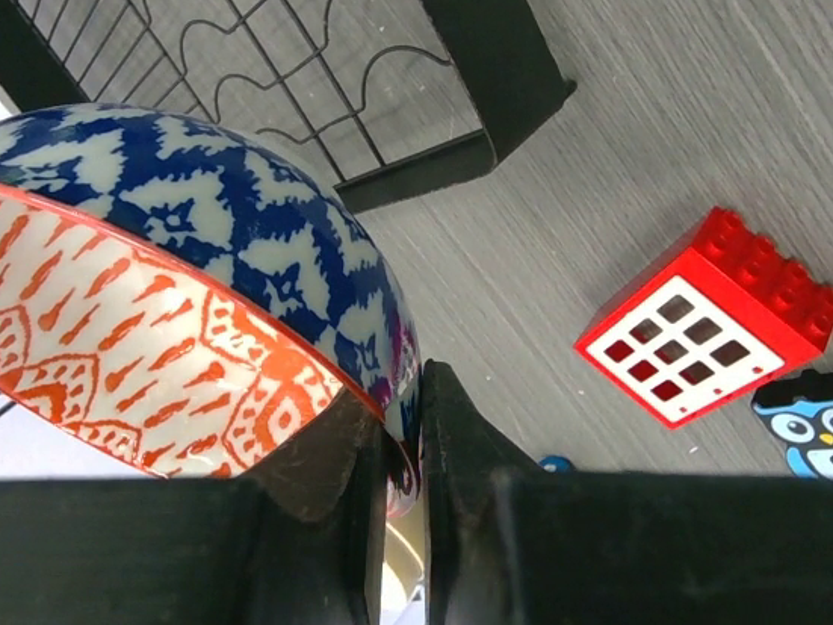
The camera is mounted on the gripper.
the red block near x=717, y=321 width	6.6 cm
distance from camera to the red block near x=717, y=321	26.5 cm
